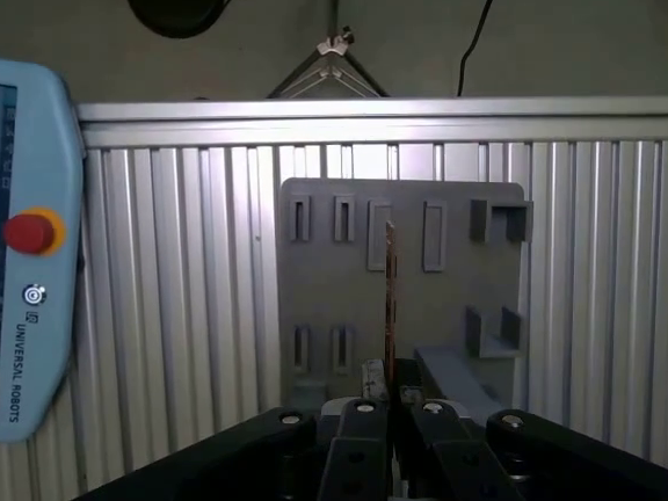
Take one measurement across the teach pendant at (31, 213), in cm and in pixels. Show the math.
Real span ≈ 28.5 cm
Edge pixels: (31, 64), (31, 434)
Span in the image = 434 - 64 = 370 px
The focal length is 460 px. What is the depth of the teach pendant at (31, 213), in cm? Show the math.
Depth = focal length * real span / span in the image = 460 * 28.5 / 370 = 35.4 cm
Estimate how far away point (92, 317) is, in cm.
38.6
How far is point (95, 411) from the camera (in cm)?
39.2
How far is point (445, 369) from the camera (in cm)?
34.4
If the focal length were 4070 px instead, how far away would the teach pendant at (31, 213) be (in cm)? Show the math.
Depth = focal length * real span / span in the image = 4070 * 28.5 / 370 = 313.5 cm
